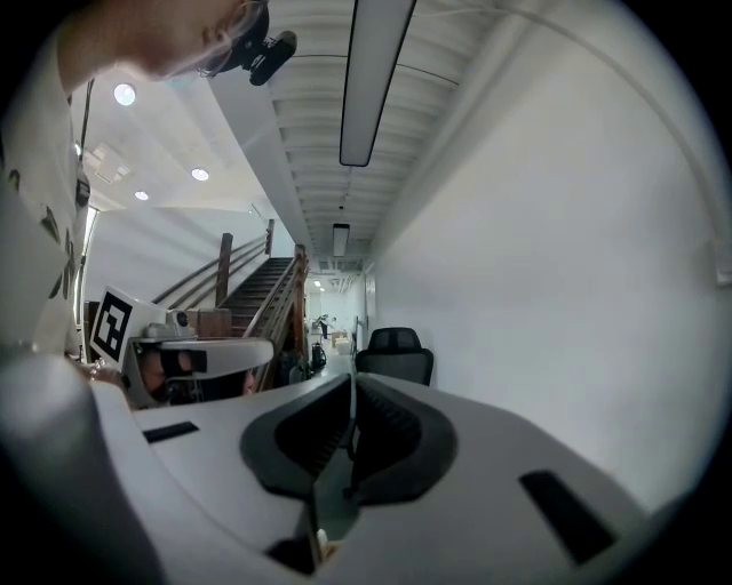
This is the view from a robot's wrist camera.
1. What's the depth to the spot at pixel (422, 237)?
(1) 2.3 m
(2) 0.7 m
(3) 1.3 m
(3)
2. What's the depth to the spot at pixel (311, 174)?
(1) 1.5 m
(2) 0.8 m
(1)
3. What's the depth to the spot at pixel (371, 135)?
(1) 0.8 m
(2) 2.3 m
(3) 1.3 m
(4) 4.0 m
(1)
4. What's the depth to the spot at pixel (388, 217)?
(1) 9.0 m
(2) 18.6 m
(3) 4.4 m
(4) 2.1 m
(4)
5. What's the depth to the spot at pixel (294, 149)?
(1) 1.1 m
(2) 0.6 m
(1)
